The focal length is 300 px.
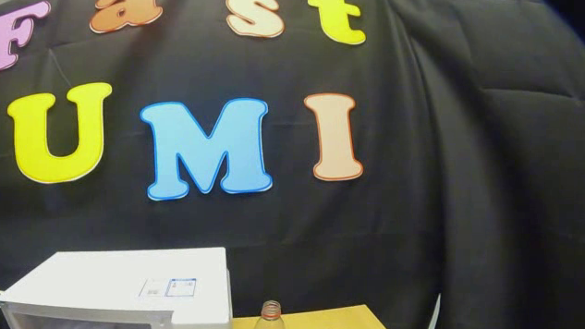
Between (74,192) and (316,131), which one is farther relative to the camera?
(316,131)

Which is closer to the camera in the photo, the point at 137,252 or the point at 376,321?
the point at 137,252

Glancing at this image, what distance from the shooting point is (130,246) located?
2.318 feet

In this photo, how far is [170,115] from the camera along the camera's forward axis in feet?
2.53

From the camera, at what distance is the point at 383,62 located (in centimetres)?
100.6

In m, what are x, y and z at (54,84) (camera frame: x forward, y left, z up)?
(0.645, 0.655, 0.327)

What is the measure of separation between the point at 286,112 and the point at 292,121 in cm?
3.5

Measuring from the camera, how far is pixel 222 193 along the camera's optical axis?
80.9 cm

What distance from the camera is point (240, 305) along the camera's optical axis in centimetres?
80.5

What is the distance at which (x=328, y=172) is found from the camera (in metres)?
0.91

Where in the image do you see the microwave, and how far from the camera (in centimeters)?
(158,286), 40.0 centimeters

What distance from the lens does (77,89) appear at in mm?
672

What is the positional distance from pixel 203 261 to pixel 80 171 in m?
0.47

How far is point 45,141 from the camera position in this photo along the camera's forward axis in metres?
0.63

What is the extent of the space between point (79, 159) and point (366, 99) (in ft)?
2.99

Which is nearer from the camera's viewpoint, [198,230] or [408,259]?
[198,230]

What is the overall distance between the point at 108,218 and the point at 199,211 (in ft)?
0.86

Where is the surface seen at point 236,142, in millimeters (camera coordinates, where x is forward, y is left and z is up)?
(828, 155, 71)
